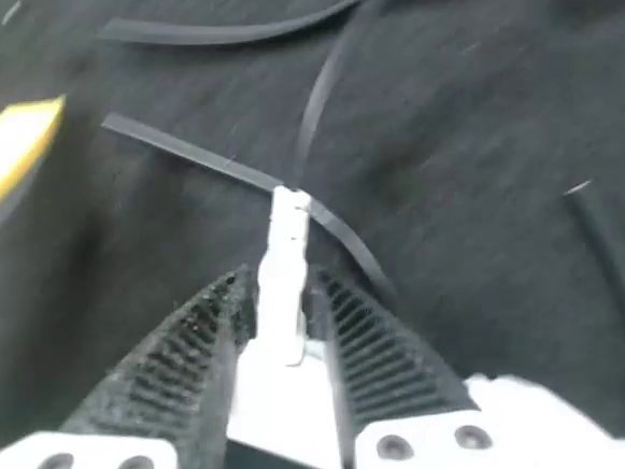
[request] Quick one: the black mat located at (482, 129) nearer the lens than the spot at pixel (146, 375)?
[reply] nope
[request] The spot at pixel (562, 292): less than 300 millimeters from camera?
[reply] yep
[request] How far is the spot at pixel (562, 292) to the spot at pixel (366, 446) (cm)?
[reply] 9.0 centimeters
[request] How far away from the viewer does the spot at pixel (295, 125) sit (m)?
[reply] 0.149 meters
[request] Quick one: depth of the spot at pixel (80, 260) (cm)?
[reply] 15.2 centimeters
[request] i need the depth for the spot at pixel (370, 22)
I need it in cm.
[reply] 14.8 centimeters
